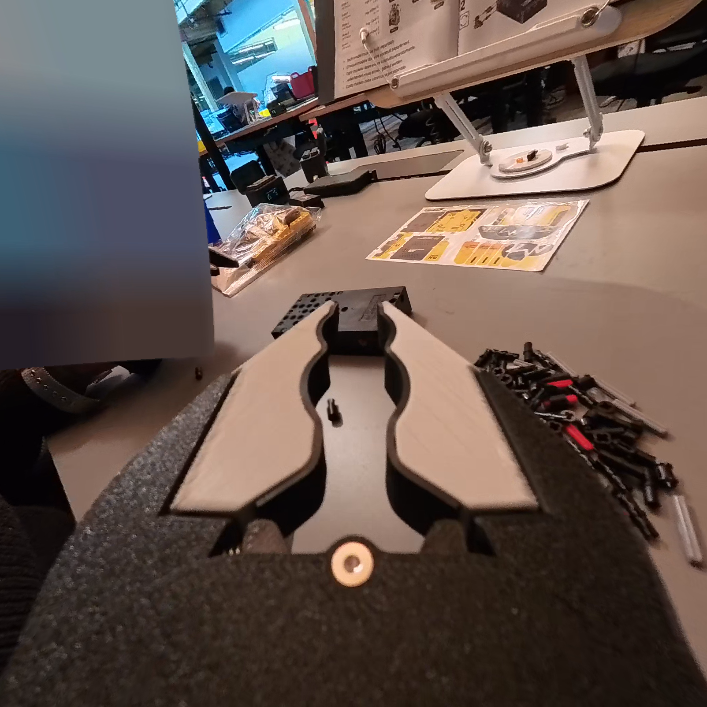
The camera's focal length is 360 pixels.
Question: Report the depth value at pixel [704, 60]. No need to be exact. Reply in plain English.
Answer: The distance between the lens and pixel [704, 60] is 54 in.

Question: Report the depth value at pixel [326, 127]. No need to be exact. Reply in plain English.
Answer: The distance between the lens and pixel [326, 127] is 89 in.

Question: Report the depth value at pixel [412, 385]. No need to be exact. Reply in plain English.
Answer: The distance between the lens and pixel [412, 385] is 4 in.

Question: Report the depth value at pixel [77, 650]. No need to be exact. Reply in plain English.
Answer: The distance between the lens and pixel [77, 650] is 2 in.

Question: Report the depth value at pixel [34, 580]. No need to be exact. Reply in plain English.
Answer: The distance between the lens and pixel [34, 580] is 8 in.

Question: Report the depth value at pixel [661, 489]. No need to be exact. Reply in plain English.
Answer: The distance between the lens and pixel [661, 489] is 6 in.

